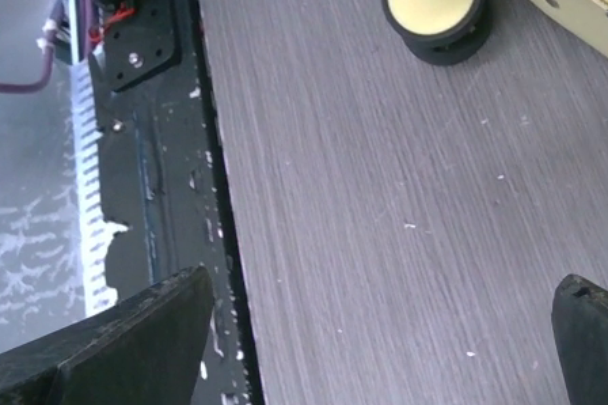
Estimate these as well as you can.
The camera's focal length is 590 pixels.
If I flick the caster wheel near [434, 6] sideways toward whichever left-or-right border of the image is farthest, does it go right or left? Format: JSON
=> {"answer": "left"}
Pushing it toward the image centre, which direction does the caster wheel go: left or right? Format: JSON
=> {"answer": "left"}
